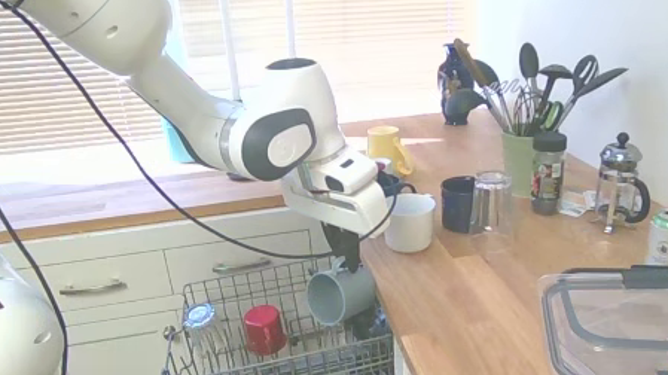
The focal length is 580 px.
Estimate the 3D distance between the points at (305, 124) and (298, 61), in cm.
8.4
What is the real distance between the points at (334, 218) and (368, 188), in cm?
9.2
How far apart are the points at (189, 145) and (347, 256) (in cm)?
29.6
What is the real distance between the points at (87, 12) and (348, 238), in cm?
48.5
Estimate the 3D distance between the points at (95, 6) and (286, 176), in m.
0.409
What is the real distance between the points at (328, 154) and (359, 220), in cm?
10.6
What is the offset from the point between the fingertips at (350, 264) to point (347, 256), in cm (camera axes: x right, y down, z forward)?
-0.4, -1.4, -2.8
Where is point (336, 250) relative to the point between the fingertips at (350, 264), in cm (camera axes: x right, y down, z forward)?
-2.1, -2.3, -1.6
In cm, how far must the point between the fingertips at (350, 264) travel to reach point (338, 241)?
4.8
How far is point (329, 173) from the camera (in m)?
0.801
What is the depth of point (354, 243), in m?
0.918
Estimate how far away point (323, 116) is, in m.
0.782
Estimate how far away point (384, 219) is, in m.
0.833
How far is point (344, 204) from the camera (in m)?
0.842
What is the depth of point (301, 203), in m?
0.917
